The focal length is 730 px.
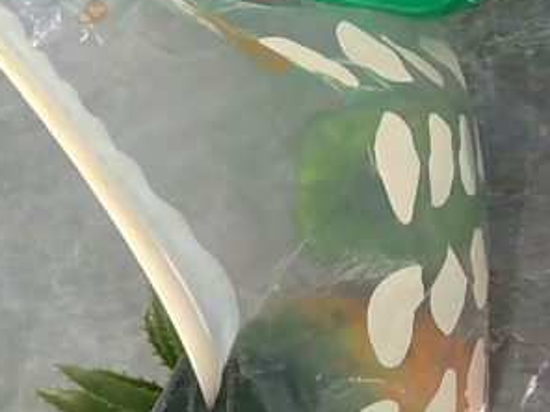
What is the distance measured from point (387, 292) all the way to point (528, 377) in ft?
0.53

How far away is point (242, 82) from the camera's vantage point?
6.66 inches

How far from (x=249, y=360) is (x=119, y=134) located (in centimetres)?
5.0

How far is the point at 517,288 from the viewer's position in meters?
0.33

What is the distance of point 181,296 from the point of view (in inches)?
4.63

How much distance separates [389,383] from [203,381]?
0.10 metres

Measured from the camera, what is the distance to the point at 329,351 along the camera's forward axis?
173mm

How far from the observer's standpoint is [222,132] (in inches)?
5.98

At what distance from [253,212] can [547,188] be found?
0.21 m

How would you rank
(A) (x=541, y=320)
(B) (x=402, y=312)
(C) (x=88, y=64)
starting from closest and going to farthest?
1. (C) (x=88, y=64)
2. (B) (x=402, y=312)
3. (A) (x=541, y=320)

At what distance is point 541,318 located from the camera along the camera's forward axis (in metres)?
0.32

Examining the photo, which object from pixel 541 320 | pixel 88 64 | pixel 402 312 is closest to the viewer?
pixel 88 64

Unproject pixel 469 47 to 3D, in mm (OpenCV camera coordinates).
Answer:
(87, -71, 343)

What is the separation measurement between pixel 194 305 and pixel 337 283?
6.2 cm

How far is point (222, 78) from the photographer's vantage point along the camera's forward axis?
16.5 cm

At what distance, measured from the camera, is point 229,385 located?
0.12 meters

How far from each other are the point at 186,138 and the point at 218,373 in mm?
47

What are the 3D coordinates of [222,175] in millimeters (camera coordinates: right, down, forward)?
(-11, -6, 144)

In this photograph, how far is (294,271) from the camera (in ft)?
0.52

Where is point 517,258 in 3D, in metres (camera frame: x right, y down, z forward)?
(0.107, 0.024, 0.330)

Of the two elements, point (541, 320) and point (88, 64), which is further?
point (541, 320)

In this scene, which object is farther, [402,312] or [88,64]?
[402,312]
